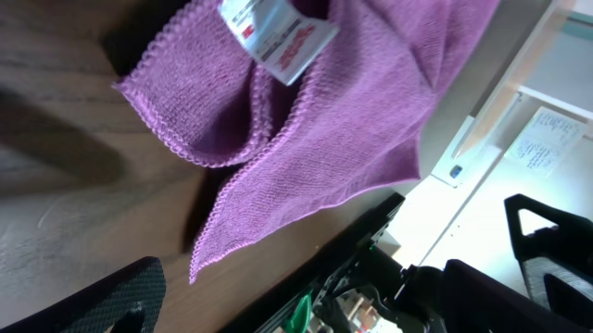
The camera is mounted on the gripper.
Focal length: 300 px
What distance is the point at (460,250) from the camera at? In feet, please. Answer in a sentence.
From the look of it, the point at (460,250) is 11.8ft from the camera.

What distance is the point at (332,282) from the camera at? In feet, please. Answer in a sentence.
From the look of it, the point at (332,282) is 1.3ft from the camera.

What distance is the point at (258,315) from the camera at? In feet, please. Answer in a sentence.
From the look of it, the point at (258,315) is 1.0ft from the camera.

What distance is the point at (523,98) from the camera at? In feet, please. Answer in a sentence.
From the look of it, the point at (523,98) is 10.3ft from the camera.

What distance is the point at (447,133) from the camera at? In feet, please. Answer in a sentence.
From the look of it, the point at (447,133) is 2.3ft from the camera.

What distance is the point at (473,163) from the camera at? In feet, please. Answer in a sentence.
From the look of it, the point at (473,163) is 11.3ft from the camera.

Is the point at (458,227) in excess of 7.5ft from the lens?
Yes.

